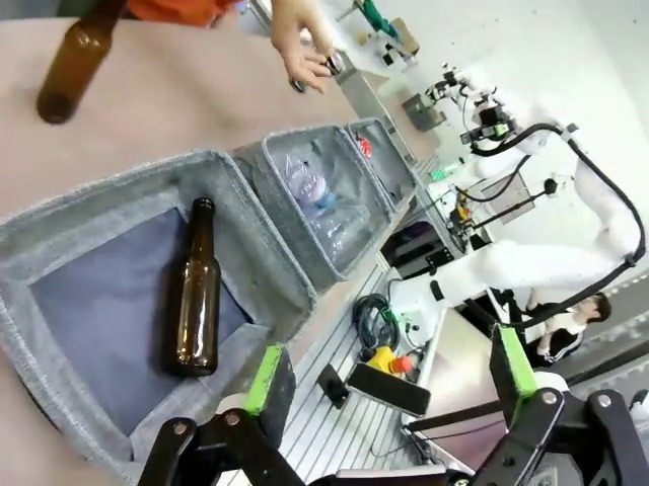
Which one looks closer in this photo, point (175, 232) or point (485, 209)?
point (175, 232)

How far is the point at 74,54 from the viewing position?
0.822 feet

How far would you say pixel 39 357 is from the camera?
220 mm

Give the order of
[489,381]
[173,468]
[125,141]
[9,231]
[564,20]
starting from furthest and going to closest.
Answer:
[564,20] → [489,381] → [125,141] → [9,231] → [173,468]

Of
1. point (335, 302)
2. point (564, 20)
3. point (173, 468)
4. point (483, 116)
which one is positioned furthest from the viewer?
point (564, 20)

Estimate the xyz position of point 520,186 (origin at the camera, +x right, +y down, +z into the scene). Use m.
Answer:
(1.421, -0.448, 2.383)

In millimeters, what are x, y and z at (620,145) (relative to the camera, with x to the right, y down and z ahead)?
(2640, -924, 2430)

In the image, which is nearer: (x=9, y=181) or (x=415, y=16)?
(x=9, y=181)

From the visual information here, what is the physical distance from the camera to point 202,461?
87 millimetres

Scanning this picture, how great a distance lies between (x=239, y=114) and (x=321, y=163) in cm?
18.8

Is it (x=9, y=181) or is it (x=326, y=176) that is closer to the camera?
(x=9, y=181)

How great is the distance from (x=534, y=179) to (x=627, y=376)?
1.87 metres

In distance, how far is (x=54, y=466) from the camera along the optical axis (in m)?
0.20

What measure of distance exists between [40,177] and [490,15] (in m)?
3.44

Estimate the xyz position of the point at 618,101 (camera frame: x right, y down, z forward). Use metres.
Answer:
(2.583, -1.294, 2.299)

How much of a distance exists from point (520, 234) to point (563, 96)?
1361 millimetres

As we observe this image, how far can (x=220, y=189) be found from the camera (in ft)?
1.32

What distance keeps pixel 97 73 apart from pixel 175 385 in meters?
0.40

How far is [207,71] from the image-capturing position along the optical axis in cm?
57.9

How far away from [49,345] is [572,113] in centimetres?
356.3

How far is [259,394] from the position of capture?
106 mm

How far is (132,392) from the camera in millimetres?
284

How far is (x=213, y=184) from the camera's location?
1.325 ft
